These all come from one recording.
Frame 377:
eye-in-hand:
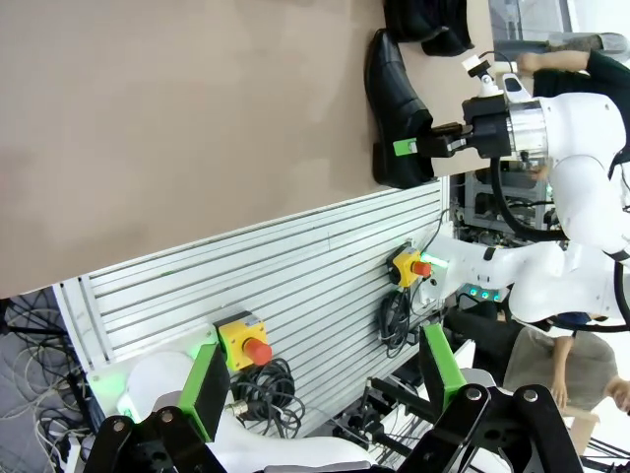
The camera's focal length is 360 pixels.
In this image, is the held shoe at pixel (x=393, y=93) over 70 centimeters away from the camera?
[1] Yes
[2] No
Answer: [2]
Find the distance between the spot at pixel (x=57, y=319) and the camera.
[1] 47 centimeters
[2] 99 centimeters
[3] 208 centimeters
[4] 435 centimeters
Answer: [2]
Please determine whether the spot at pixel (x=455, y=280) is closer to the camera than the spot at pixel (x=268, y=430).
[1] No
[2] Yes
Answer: [1]
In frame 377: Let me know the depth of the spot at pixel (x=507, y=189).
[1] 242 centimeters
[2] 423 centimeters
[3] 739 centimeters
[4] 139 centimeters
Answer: [1]
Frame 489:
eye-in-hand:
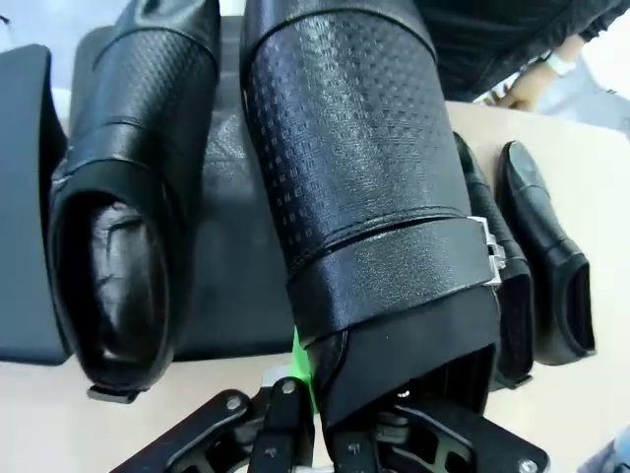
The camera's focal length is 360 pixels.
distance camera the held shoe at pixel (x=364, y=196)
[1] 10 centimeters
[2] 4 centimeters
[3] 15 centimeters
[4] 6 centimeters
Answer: [1]
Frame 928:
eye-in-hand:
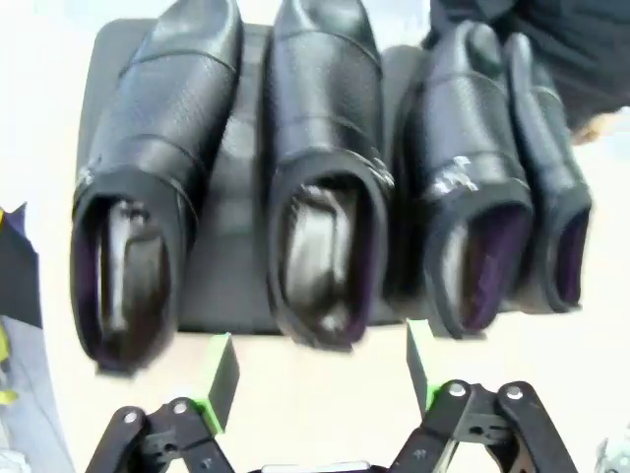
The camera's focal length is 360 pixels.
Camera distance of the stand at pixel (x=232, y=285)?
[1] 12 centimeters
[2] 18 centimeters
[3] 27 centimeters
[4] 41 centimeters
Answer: [3]
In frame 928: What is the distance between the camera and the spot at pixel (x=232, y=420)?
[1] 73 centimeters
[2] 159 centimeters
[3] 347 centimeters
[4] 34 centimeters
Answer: [4]
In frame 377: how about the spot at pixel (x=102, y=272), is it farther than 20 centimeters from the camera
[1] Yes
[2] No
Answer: [1]
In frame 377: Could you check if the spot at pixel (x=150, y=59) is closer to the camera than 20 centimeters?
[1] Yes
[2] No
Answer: [2]
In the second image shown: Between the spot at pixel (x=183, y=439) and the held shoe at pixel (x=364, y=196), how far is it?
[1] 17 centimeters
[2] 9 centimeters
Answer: [2]
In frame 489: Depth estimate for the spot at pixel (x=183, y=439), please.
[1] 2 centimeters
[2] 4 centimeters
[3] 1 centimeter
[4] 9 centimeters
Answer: [4]
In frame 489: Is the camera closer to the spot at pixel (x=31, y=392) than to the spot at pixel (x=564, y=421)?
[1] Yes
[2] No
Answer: [1]
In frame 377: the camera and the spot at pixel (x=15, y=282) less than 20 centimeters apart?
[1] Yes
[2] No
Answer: [2]
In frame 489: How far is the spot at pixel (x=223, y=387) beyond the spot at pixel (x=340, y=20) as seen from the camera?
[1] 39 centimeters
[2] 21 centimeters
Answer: [2]
